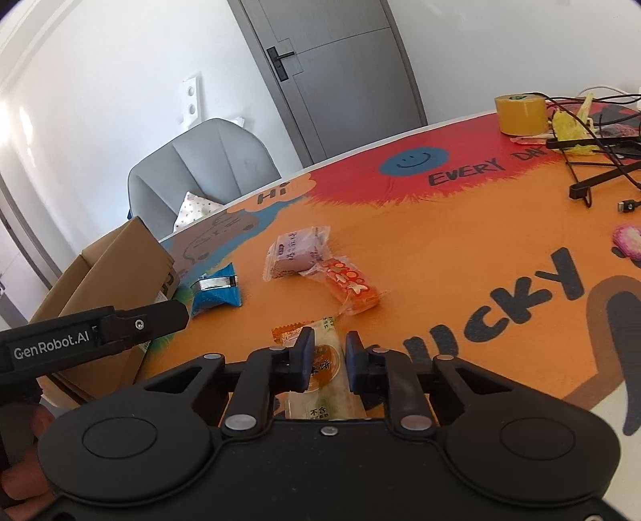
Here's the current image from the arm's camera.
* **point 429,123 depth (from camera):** 169 centimeters
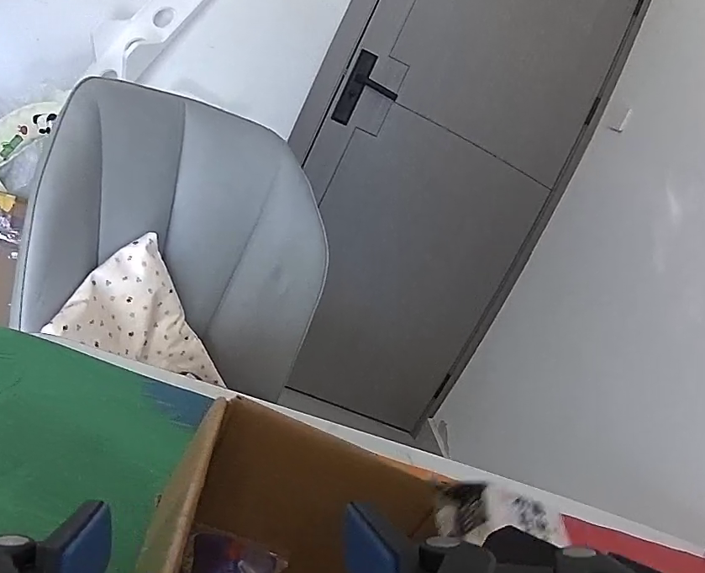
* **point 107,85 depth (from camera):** 73 centimeters
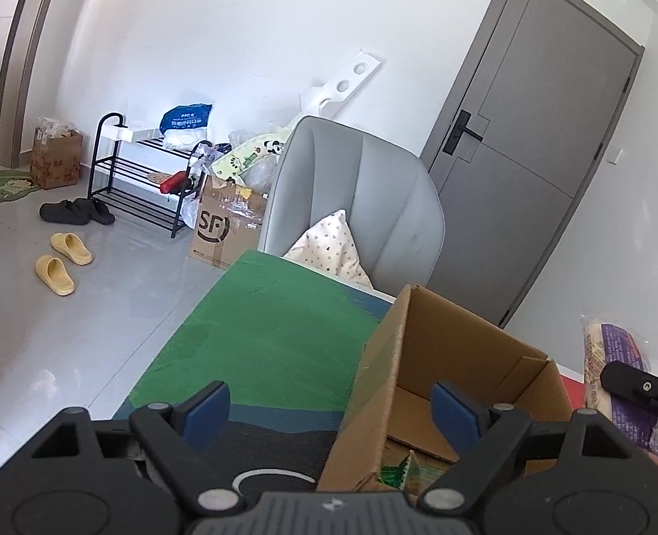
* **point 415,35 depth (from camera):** 154 centimeters
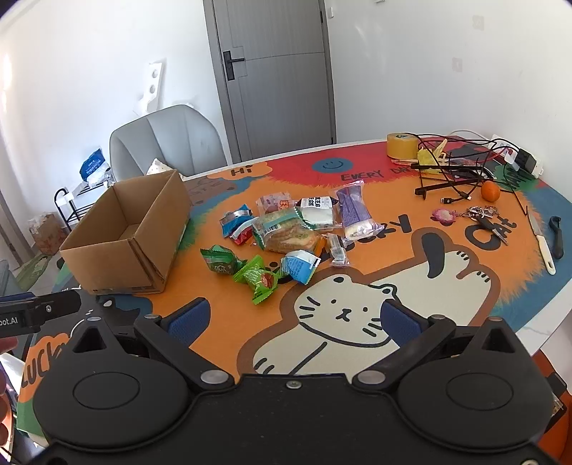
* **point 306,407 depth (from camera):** 5 centimeters
